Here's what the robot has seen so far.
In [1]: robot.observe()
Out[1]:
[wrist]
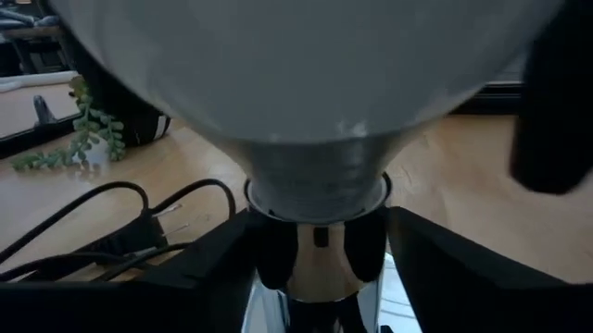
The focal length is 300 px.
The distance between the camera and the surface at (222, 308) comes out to 2.4 inches.
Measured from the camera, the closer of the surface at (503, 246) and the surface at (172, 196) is the surface at (503, 246).
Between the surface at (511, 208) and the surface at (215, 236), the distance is 7.9 inches.
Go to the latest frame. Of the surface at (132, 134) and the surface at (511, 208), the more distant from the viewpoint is the surface at (132, 134).
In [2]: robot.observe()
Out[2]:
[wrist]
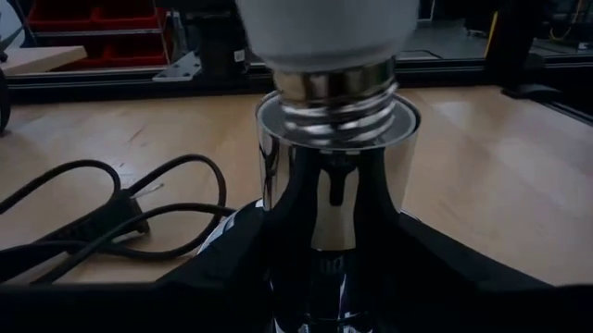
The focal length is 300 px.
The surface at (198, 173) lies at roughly 8.9 inches from the camera.
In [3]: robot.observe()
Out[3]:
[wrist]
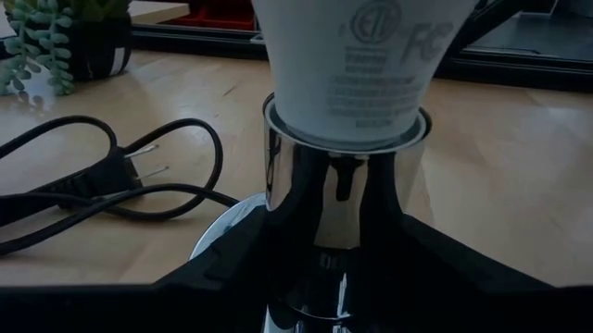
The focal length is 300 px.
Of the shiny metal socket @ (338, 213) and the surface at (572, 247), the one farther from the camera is the surface at (572, 247).
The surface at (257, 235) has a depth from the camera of 2.9 inches.
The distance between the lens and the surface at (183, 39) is 16.0 inches.
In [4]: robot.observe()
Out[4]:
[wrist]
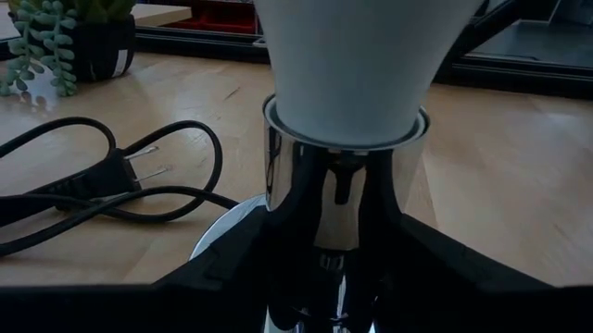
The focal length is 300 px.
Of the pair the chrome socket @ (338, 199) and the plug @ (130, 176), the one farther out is the plug.
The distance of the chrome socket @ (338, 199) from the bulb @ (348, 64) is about 1.2 inches.
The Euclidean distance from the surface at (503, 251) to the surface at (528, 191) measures 2.6 inches.
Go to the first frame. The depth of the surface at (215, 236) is 3.0 inches.
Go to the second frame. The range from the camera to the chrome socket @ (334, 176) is 2.6 inches.
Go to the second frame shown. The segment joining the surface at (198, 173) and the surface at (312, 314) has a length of 6.5 inches.
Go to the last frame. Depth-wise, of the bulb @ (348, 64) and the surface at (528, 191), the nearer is the bulb @ (348, 64).
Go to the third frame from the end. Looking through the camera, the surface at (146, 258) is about 6.1 inches away.
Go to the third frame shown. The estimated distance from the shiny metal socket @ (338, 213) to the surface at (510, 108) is 11.5 inches.
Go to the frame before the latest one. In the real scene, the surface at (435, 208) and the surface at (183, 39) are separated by 15.3 inches, point to point.
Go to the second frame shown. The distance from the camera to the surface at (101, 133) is 11.7 inches.
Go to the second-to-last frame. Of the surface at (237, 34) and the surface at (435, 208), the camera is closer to the surface at (435, 208).
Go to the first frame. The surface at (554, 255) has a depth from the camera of 6.2 inches.
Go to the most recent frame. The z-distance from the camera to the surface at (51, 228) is 5.3 inches.
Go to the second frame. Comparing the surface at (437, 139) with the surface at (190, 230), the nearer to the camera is the surface at (190, 230).
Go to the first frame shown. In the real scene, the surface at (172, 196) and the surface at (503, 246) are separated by 9.1 inches, point to point.
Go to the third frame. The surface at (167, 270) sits 5.1 inches from the camera.
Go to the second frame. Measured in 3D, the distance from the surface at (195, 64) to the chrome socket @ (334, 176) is 16.2 inches.
